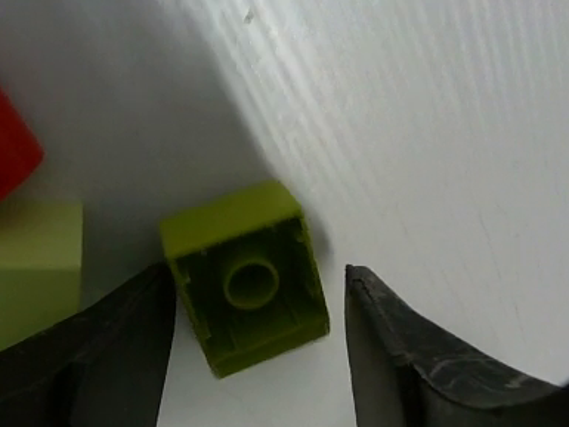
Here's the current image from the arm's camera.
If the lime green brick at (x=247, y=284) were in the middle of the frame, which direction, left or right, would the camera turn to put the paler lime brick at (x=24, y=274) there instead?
Left
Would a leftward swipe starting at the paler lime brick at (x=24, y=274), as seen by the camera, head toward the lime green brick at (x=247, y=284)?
No
